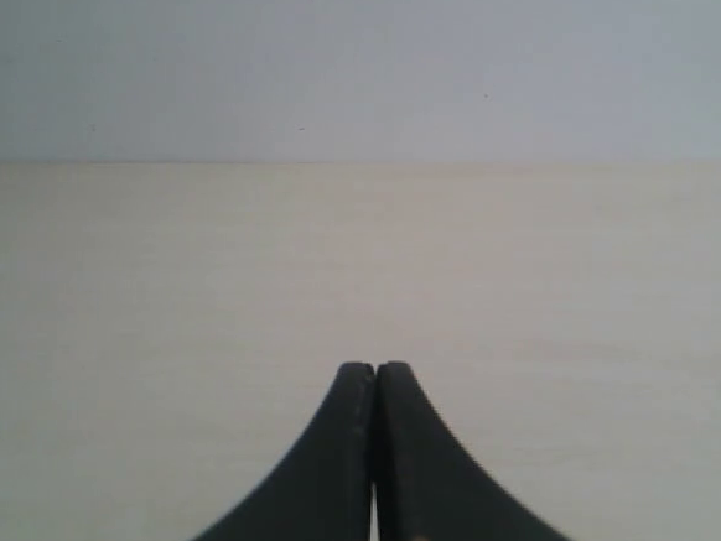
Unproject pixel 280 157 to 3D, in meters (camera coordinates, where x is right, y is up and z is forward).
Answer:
(-0.094, 0.133, 0.718)

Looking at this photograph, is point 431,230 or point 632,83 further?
point 632,83

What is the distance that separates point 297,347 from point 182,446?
10.4cm

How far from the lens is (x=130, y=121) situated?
712 mm

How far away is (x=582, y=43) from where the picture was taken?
61.3cm

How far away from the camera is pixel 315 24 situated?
627 mm

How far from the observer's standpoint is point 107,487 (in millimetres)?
345

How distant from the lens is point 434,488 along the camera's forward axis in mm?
76

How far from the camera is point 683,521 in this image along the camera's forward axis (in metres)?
0.31

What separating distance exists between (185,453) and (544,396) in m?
0.22

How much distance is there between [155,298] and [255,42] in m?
0.31

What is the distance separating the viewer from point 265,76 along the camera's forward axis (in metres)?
0.66

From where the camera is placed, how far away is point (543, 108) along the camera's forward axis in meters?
0.65

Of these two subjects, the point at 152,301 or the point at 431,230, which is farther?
the point at 431,230

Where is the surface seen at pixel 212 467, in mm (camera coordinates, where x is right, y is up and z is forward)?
(-83, -110, 353)

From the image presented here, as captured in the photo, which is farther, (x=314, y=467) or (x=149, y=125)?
(x=149, y=125)

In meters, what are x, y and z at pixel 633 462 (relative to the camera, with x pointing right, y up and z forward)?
(0.151, -0.106, 0.343)

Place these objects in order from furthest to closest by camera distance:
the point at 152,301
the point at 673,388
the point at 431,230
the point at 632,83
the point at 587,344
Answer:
the point at 632,83 → the point at 431,230 → the point at 152,301 → the point at 587,344 → the point at 673,388

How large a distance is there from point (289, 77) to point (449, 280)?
1.027 feet

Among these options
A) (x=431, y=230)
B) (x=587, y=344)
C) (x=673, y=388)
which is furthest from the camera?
(x=431, y=230)

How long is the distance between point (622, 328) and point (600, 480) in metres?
0.14

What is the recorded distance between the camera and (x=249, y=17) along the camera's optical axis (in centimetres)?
63.0

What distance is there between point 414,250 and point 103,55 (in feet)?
1.37
